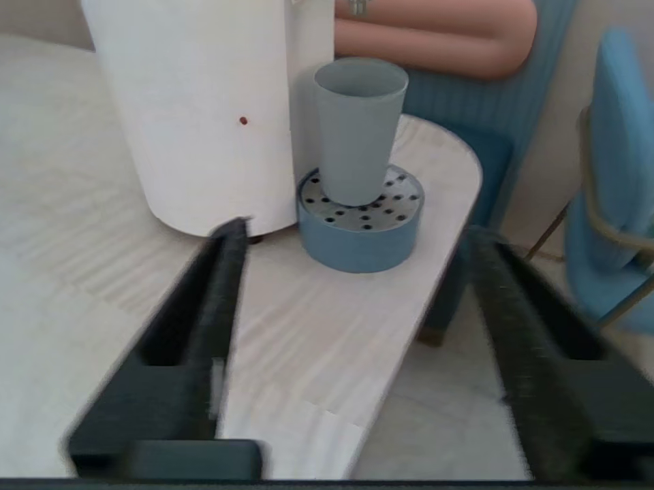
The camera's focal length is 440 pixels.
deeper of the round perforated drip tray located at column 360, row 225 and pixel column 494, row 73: Pixel column 494, row 73.
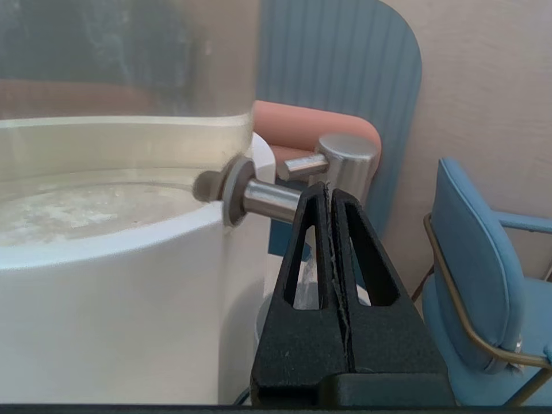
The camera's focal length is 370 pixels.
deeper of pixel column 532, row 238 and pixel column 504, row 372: Pixel column 532, row 238.
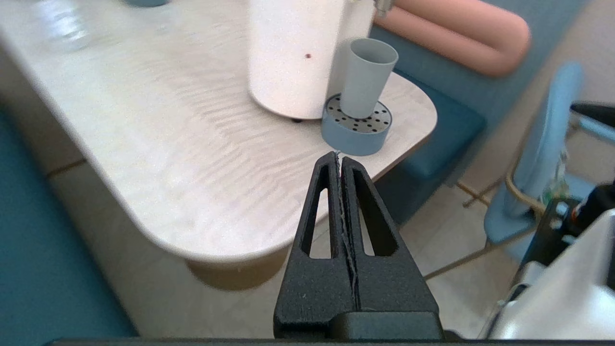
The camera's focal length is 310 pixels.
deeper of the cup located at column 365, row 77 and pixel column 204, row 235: The cup located at column 365, row 77.
